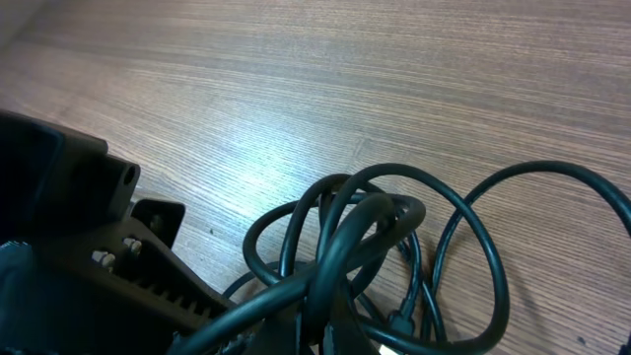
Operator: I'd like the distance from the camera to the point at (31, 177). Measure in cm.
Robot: 8.3 cm.
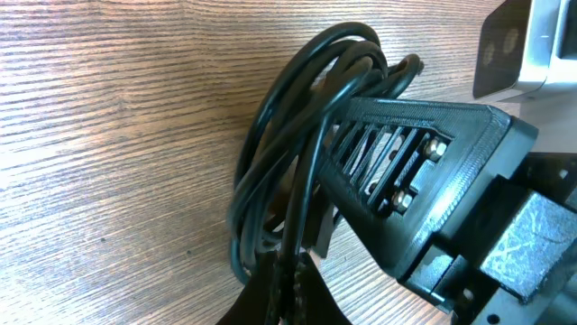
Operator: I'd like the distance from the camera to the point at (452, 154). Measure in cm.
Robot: 8.2 cm.
